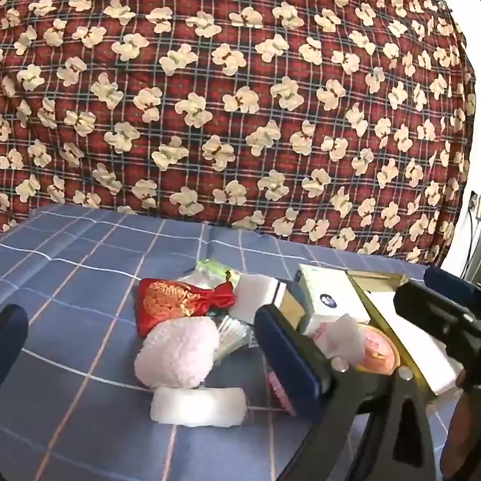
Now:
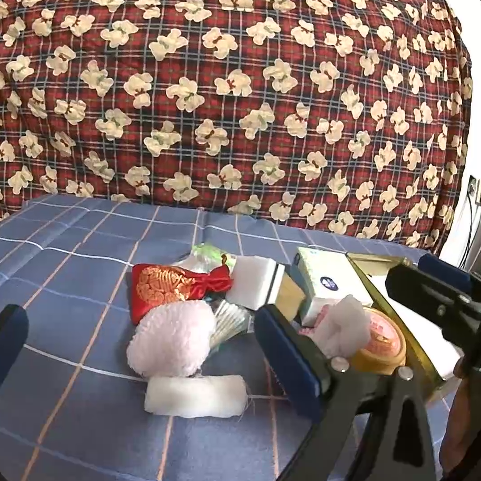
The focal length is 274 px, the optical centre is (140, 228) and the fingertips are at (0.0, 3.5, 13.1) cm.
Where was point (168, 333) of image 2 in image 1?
[174, 347]
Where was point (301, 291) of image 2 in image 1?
[301, 308]
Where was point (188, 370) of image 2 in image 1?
[192, 382]
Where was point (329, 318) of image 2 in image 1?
[326, 335]
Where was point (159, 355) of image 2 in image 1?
[165, 367]
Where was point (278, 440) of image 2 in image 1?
[275, 450]
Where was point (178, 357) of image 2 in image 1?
[183, 370]
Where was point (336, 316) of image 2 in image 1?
[333, 334]
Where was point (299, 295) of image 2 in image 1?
[299, 312]
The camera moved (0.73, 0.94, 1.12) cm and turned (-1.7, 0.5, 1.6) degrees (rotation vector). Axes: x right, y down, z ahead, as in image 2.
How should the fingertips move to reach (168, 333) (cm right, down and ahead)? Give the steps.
Same point in image 1: (174, 347)
Lens distortion: small
Corrected for the turn = (174, 347) rotated by (1.7, -0.5, -1.6) degrees = (174, 336)
Parallax in x = 174 − 168 = 6 px, too small to triangulate
Depth by eye ≈ 19.7 cm
Right of the camera ≈ 2.2 cm
Down from the camera ≈ 8.0 cm
From the fingertips = (right, down, depth) − fingertips = (2.2, 8.0, 19.7) − (0.0, 3.5, 13.1) = (2.2, 4.5, 6.6) cm
If I closed now, would that point be between the fingertips? no
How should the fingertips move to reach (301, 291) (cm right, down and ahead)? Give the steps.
Same point in image 1: (301, 308)
Lens distortion: too large to triangulate
Depth by eye ≈ 29.0 cm
Right of the camera ≈ 19.9 cm
Down from the camera ≈ 7.8 cm
From the fingertips = (right, down, depth) − fingertips = (19.9, 7.8, 29.0) − (0.0, 3.5, 13.1) = (19.9, 4.3, 15.9) cm
If I closed now, would that point be between the fingertips? no
